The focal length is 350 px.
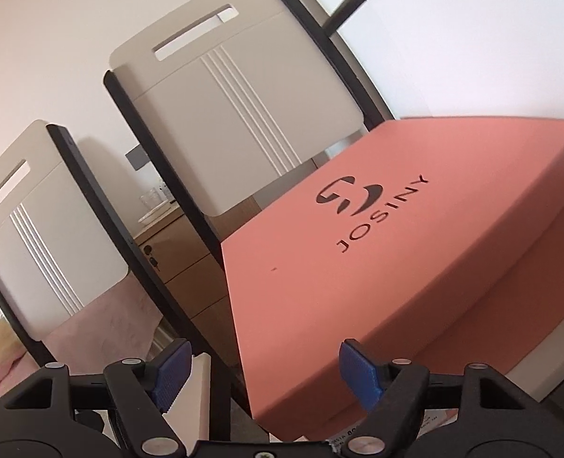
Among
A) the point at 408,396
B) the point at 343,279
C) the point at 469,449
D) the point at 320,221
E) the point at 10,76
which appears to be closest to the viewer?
the point at 469,449

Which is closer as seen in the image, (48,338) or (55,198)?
(55,198)

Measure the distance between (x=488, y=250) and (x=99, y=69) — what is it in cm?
150.0

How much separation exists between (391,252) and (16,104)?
1.652 meters

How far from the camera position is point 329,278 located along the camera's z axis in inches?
9.46

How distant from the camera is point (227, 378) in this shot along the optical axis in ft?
1.822

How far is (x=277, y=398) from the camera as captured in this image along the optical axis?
0.172 metres

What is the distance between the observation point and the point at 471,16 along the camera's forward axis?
23.4cm

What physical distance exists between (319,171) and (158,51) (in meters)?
0.323

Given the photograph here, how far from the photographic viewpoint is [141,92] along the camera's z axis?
486mm

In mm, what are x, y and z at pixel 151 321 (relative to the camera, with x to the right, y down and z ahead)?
(-410, 287, 1023)

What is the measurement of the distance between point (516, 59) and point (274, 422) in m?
0.323

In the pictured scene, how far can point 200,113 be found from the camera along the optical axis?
1.631ft

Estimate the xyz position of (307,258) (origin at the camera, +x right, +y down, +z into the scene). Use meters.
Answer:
(0.021, 0.024, 0.283)

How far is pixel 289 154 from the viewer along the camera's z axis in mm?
513

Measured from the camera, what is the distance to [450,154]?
0.893 ft

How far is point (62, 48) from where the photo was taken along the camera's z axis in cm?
114.6

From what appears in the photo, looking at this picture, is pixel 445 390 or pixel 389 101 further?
pixel 389 101

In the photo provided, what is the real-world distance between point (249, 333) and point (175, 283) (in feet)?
2.726

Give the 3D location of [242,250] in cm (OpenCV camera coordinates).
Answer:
(-4.4, 2.4, 39.2)

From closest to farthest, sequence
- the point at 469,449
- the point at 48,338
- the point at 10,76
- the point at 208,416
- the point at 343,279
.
the point at 469,449 < the point at 343,279 < the point at 208,416 < the point at 48,338 < the point at 10,76
